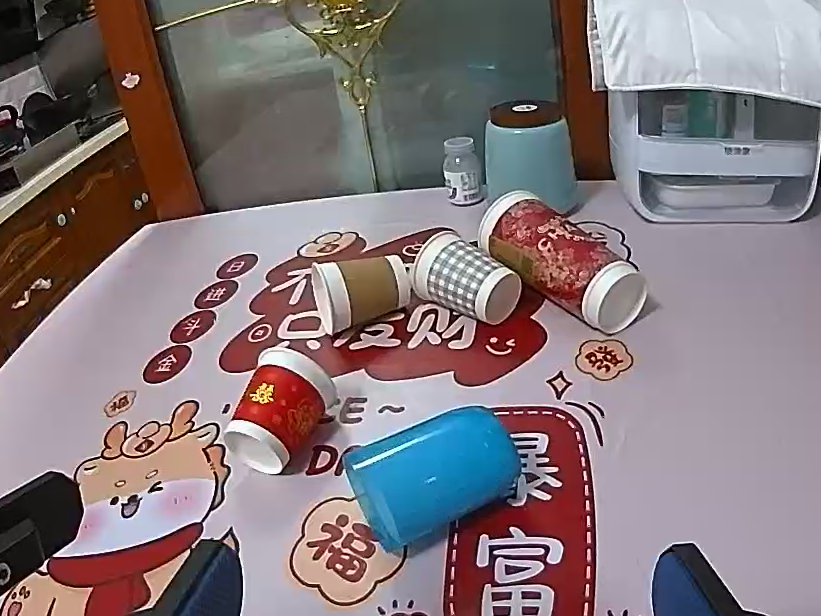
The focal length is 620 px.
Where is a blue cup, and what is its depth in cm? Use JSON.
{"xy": [422, 477], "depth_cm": 38.1}
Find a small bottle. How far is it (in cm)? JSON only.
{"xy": [461, 166], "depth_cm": 78.0}
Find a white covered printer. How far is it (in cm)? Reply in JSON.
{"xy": [722, 75], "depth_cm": 54.9}
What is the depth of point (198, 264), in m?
0.791
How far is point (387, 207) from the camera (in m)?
0.843
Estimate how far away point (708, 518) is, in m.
0.386
